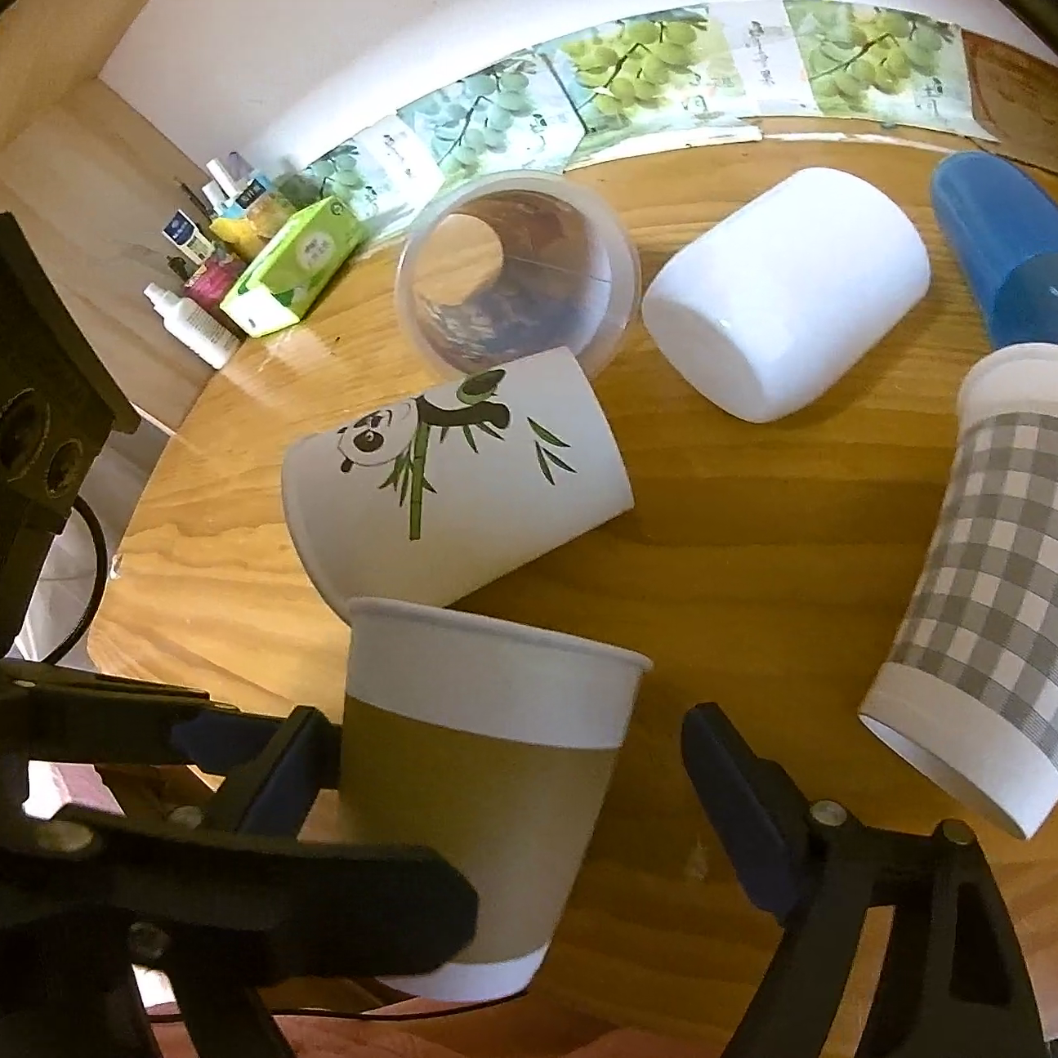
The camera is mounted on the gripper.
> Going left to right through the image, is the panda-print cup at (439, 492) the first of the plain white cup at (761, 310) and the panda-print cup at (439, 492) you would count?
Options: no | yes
yes
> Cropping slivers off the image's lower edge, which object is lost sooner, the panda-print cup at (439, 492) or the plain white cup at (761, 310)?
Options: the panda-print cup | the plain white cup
the panda-print cup
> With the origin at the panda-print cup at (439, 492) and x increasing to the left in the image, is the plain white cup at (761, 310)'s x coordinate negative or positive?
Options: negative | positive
negative
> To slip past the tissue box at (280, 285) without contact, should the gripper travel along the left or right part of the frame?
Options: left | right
right
